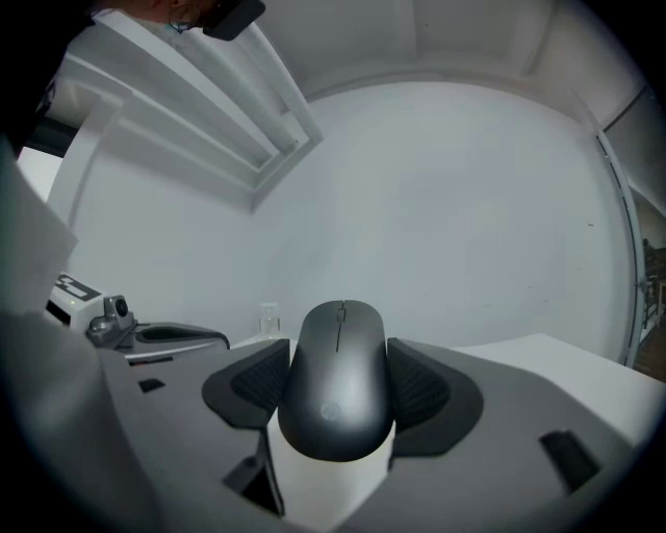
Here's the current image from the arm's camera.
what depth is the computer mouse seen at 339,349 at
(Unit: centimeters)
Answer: 8.0 centimeters
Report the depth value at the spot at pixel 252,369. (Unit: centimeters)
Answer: 5.3 centimeters
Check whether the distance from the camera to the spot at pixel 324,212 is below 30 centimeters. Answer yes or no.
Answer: no
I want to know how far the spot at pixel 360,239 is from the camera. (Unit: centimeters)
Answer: 71.8 centimeters
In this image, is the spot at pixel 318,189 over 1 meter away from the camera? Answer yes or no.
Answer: no
